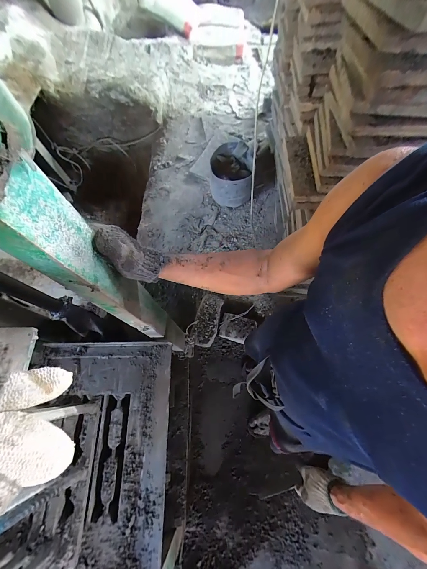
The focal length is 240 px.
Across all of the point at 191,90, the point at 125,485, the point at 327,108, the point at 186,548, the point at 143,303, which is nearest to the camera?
the point at 143,303

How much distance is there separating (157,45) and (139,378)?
231.4 cm

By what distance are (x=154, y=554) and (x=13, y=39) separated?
2695mm

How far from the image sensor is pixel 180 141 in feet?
5.699

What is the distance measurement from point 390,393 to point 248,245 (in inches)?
50.19

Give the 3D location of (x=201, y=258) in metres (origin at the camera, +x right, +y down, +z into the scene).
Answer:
(-0.024, -0.050, 0.462)

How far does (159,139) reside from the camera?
1834 mm

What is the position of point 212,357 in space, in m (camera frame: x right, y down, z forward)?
(-0.003, 0.403, 1.315)

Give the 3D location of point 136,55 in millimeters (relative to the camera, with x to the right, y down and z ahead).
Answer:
(-552, -1647, 1704)

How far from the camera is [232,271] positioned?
0.457 m

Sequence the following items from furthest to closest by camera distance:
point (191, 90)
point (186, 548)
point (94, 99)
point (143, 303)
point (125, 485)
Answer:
1. point (191, 90)
2. point (94, 99)
3. point (186, 548)
4. point (125, 485)
5. point (143, 303)

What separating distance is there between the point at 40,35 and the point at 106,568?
110.14 inches

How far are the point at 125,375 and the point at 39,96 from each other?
1.943 m

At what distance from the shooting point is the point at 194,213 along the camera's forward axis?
1558 millimetres

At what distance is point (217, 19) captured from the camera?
1699 mm

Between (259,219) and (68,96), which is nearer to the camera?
(259,219)

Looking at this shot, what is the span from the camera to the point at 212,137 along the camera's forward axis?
68.48 inches

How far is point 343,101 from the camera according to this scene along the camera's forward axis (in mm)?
626

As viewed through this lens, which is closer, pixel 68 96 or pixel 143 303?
pixel 143 303

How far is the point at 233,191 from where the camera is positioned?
1.374 metres

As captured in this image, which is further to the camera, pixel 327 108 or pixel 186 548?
pixel 186 548

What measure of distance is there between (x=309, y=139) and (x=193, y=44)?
183.0 centimetres

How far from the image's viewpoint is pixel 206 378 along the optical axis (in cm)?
128.5
